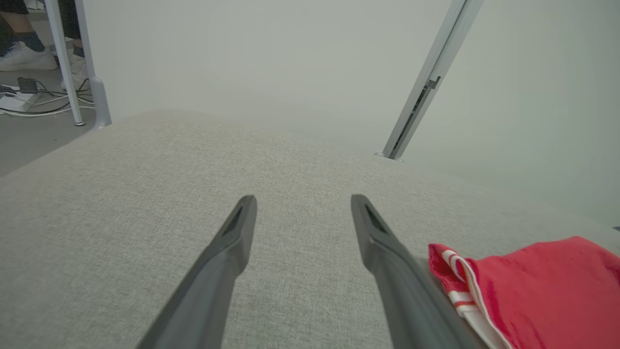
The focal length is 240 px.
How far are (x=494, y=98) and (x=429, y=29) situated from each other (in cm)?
28.2

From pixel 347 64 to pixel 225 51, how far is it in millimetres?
354

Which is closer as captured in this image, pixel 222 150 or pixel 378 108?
pixel 222 150

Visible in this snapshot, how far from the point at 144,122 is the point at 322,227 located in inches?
12.83

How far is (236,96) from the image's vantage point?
2.453 feet

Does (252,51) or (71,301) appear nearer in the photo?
(71,301)

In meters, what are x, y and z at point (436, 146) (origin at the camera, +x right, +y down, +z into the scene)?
(0.418, -0.129, 0.773)

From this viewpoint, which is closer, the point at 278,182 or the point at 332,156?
the point at 278,182

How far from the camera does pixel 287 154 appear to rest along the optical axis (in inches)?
13.96

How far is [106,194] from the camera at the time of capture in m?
0.22

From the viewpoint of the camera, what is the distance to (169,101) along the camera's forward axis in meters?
0.78

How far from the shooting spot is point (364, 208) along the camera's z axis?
9.4 centimetres

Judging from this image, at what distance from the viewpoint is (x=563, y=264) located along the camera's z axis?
23.9cm

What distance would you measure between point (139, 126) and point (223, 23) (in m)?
0.46

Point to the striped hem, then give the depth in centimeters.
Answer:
[460,281], 19.9 centimeters

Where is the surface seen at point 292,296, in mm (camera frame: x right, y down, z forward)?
(-12, 83, 176)

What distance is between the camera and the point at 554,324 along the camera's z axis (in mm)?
189

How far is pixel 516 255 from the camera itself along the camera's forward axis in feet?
0.82
